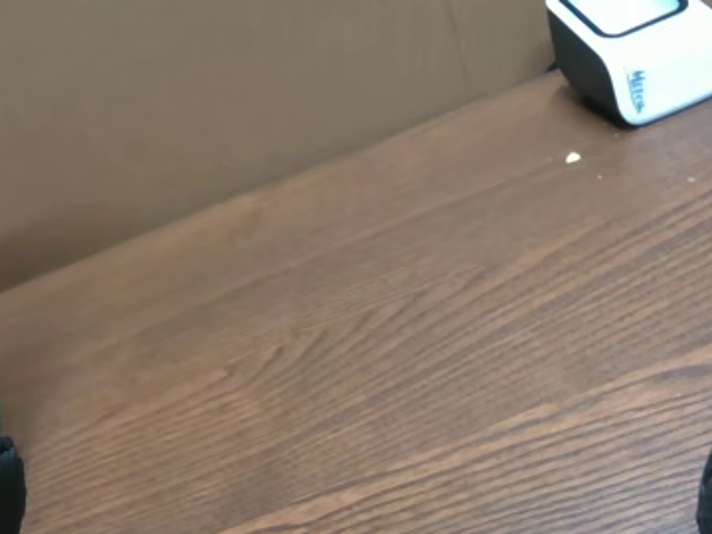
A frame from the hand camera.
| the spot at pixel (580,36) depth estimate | 47 cm |
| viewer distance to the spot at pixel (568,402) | 30 cm |
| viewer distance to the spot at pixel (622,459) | 27 cm |
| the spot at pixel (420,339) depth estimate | 37 cm |
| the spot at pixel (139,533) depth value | 33 cm |
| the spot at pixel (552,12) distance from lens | 50 cm |
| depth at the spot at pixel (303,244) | 51 cm |
